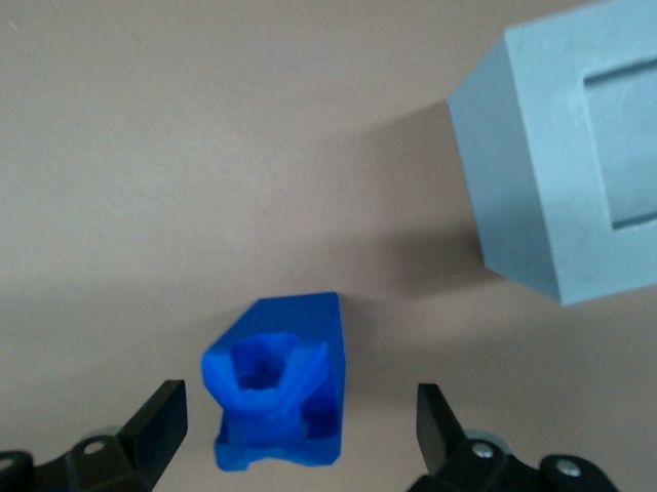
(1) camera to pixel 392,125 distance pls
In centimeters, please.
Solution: It's about 20.4cm away.
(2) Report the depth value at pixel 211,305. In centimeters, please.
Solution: About 21.8cm.
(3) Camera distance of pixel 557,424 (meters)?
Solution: Maybe 0.215m.
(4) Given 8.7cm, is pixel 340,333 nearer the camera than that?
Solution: Nope
